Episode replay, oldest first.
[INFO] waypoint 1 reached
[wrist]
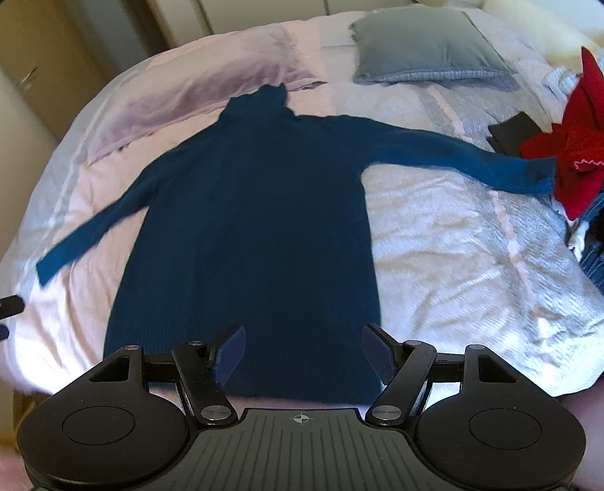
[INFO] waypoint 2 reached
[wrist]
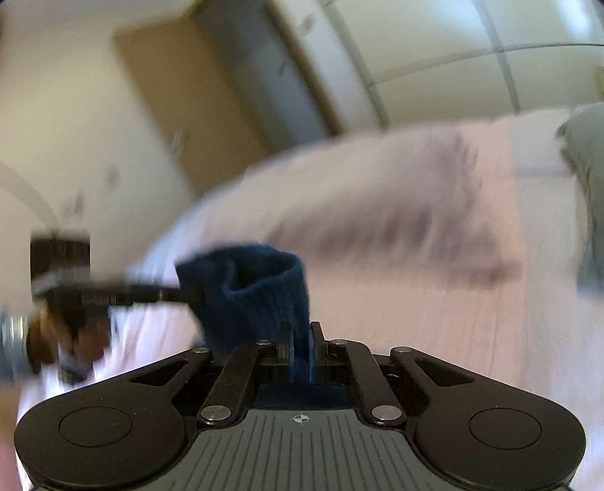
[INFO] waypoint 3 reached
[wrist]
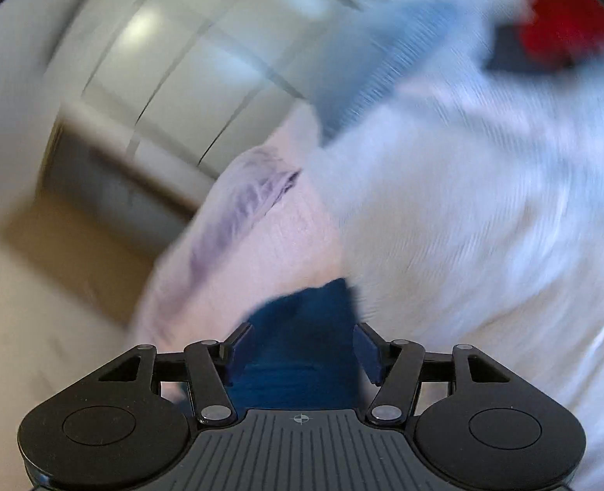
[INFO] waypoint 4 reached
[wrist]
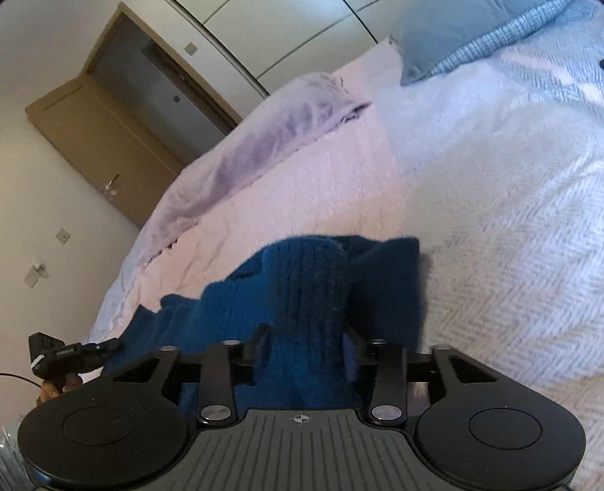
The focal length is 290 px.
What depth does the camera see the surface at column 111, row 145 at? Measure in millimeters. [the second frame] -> 1447 mm.
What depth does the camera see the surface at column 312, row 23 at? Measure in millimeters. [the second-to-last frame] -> 1612 mm.
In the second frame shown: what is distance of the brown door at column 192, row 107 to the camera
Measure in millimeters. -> 1801 mm.
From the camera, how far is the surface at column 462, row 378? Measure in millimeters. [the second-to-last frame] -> 63 mm.
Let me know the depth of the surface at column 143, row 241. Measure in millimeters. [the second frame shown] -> 1631 mm.
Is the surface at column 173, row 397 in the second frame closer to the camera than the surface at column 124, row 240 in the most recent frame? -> Yep.
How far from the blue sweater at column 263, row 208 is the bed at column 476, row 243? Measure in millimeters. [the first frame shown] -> 341 mm.
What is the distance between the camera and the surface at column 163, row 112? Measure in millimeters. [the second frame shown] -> 1661 mm.
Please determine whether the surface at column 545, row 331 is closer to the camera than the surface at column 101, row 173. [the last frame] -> Yep.
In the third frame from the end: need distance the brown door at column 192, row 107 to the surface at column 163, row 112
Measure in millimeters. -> 233 mm.
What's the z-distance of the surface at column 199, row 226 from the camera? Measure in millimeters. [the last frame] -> 708 mm.
